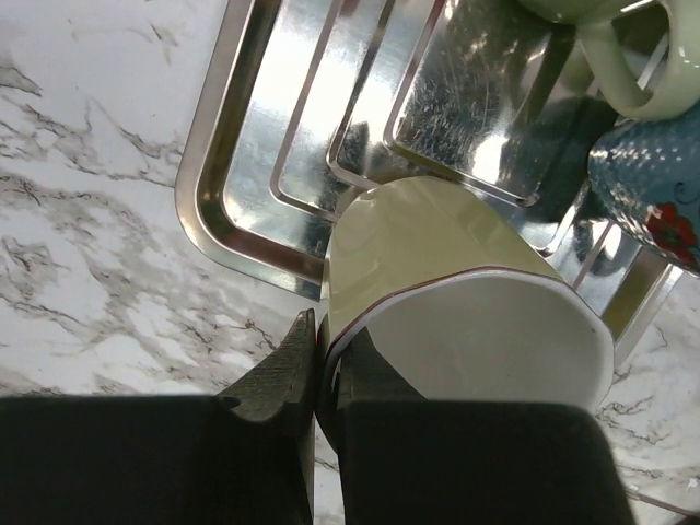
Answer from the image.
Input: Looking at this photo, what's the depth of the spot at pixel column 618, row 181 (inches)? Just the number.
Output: 7.1
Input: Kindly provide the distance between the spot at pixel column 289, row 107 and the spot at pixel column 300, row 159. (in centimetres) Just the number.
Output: 2.5
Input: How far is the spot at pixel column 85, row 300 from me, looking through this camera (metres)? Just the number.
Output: 0.236
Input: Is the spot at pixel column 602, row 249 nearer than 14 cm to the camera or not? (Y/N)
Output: N.
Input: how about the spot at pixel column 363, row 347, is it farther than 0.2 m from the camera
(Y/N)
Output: N.
